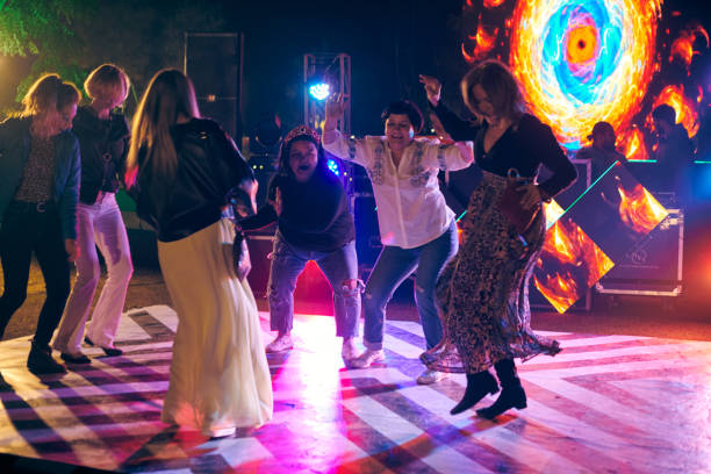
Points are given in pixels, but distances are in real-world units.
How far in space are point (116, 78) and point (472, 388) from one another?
3.14 meters

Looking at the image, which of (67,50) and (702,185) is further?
(67,50)

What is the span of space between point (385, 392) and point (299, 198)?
1.59 meters

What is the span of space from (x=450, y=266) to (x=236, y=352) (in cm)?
128

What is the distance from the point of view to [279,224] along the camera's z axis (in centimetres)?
543

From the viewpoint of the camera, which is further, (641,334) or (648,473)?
(641,334)

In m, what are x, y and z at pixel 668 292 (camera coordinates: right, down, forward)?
(3.36, 0.59, 7.57)

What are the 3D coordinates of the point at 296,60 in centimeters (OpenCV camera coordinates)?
(-113, -338, 1358)

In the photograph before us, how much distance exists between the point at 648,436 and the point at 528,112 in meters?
1.83

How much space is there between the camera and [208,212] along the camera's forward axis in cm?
351

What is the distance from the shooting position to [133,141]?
11.6 feet

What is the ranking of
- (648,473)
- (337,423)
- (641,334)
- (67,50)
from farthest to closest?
1. (67,50)
2. (641,334)
3. (337,423)
4. (648,473)

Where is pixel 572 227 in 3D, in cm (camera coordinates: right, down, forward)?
(232, -11, 755)

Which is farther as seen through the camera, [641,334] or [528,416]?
[641,334]

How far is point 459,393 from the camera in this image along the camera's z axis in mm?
4469

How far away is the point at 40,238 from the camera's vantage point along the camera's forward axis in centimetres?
452

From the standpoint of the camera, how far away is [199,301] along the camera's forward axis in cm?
351

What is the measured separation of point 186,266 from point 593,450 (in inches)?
86.8

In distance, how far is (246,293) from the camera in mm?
3654

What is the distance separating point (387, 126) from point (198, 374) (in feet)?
6.99

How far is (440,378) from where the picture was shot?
478 centimetres

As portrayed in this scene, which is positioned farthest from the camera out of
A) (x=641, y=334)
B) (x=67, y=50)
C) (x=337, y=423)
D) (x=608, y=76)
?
(x=67, y=50)

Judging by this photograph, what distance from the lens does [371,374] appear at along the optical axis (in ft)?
16.2
